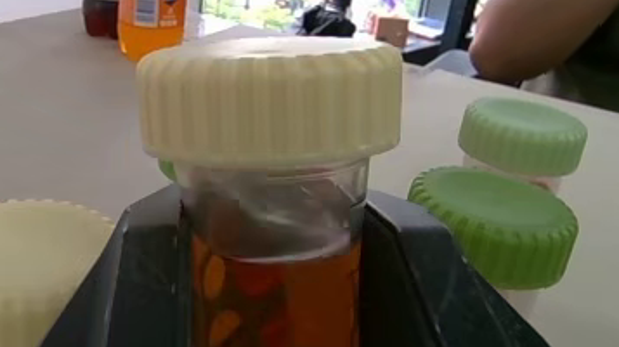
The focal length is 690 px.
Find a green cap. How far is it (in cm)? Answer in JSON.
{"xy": [514, 231], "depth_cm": 14.0}
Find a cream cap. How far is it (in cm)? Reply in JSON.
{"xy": [6, 266], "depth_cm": 11.2}
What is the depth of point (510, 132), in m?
0.204
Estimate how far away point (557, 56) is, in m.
0.805
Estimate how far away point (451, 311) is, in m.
0.066
